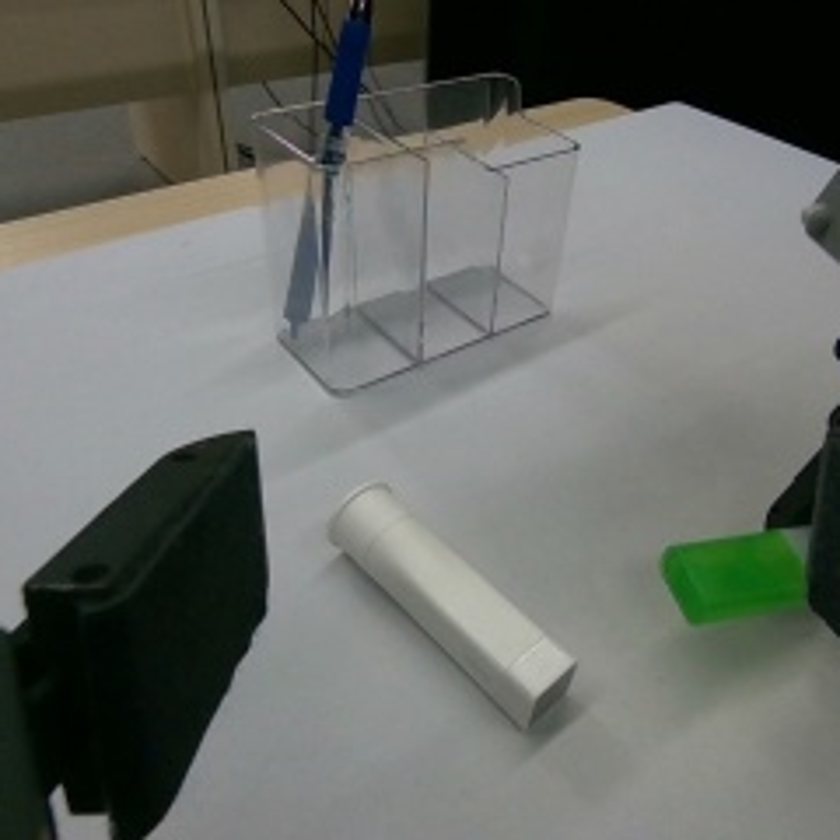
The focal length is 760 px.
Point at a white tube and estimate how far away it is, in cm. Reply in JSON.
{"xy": [449, 607], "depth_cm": 22.2}
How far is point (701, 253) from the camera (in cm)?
44.6
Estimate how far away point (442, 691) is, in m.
0.223
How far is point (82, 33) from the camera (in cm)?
141.3
